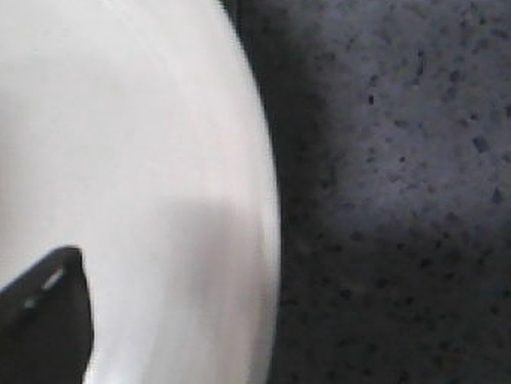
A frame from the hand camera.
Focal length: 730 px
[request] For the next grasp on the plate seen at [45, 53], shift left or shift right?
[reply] left
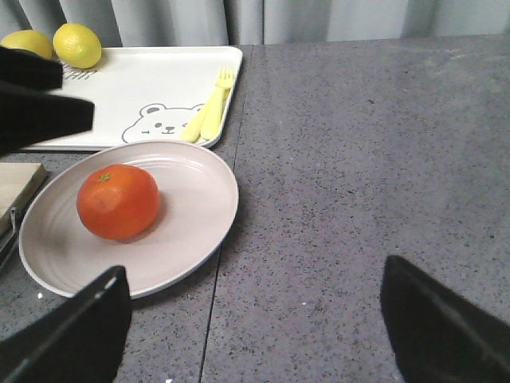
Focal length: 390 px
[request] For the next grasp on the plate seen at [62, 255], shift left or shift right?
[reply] left
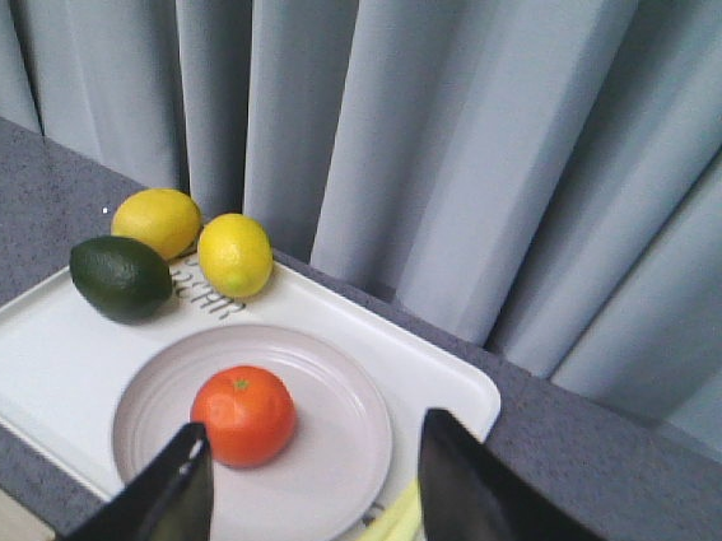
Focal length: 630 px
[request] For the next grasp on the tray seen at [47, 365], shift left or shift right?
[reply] left
